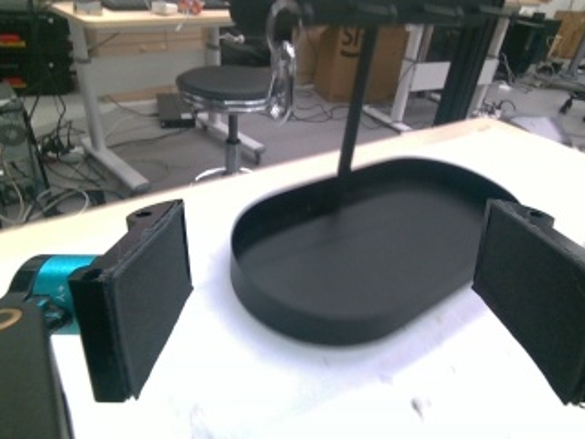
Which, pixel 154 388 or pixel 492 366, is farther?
pixel 492 366

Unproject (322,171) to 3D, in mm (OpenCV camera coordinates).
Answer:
(38, -60, 497)

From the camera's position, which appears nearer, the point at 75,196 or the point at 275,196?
the point at 275,196

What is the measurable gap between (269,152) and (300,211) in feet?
5.177

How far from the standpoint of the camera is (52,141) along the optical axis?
167.7 cm

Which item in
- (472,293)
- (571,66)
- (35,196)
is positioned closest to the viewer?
(472,293)

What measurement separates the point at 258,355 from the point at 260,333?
0.68 inches

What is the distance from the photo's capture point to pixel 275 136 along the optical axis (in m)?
2.070

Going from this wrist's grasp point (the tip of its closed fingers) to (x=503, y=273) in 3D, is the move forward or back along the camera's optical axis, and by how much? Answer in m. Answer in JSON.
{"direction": "back", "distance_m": 0.020}

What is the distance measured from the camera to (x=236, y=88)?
1062mm

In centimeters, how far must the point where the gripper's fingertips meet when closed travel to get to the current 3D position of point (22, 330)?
7.5

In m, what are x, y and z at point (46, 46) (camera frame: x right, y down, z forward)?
(-1.327, -0.933, 2.147)

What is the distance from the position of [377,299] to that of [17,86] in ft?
8.482

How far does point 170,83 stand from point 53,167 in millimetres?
599

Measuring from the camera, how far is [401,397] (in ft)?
0.766

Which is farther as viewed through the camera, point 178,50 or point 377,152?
point 178,50

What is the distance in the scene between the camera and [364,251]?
1.130 feet

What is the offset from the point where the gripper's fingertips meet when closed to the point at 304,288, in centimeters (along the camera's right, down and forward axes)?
(-0.2, 4.4, 18.7)

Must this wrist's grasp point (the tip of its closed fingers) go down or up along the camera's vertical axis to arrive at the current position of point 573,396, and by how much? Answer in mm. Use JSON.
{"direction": "down", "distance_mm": 25}

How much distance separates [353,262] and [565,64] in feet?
14.597

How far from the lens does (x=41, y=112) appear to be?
205.1cm

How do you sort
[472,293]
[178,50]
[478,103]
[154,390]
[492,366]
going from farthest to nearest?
[478,103]
[178,50]
[472,293]
[492,366]
[154,390]

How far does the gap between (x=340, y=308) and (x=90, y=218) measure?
23.3 cm

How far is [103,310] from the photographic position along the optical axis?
2.70 inches

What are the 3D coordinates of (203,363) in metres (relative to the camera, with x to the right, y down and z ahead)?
(-0.054, 0.088, 0.242)

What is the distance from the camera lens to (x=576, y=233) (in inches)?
15.74

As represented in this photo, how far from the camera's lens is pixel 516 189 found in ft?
1.531
